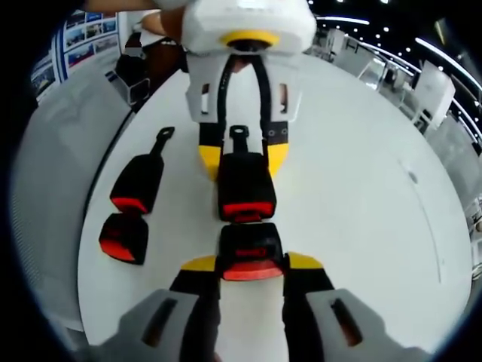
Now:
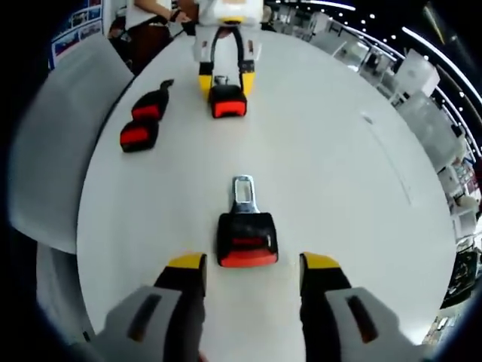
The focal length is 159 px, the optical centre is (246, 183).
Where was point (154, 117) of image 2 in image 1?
[140, 210]
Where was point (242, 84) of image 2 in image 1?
[266, 157]
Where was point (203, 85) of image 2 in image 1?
[208, 161]
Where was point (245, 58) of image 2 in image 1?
[274, 118]
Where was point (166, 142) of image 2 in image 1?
[159, 256]
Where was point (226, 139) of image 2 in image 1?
hidden
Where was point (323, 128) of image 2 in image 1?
[371, 216]
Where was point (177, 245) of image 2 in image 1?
out of view
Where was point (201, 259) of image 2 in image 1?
on the gripper
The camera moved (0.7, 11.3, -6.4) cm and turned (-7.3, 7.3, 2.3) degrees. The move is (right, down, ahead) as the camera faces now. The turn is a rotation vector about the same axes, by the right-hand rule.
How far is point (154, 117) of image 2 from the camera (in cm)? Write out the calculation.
In image 1: (140, 210)
Lens distortion: too large to triangulate
Depth by eye ≈ 18.4 cm
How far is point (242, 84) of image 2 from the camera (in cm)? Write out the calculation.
In image 1: (266, 157)
Lens distortion: too large to triangulate
Depth by eye ≈ 21.4 cm
